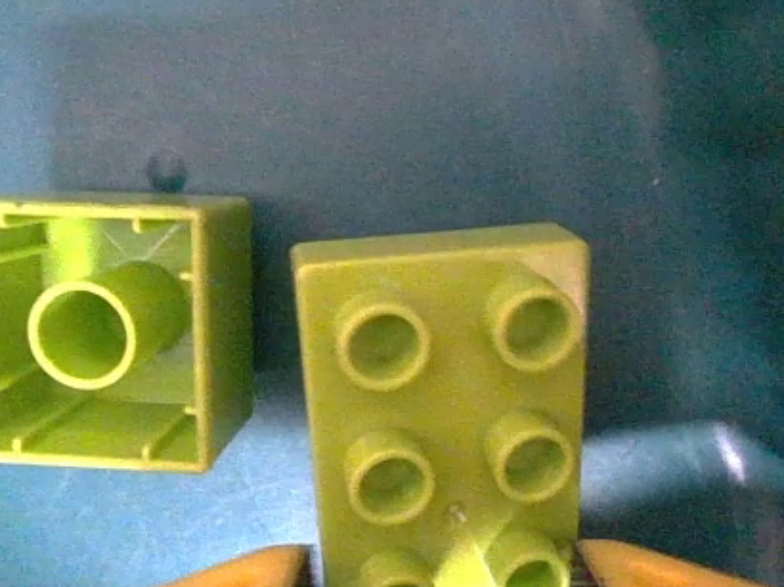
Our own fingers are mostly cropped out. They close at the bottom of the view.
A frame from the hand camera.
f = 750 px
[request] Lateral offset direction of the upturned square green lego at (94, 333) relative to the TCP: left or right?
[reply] left
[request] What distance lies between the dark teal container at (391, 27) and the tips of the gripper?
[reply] 7.2 cm
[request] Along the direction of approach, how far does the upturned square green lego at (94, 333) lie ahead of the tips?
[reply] 1.4 cm
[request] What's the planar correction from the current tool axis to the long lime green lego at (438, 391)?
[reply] left: 0.1 cm and up: 2.4 cm
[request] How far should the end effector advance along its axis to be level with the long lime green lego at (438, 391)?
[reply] 0.6 cm
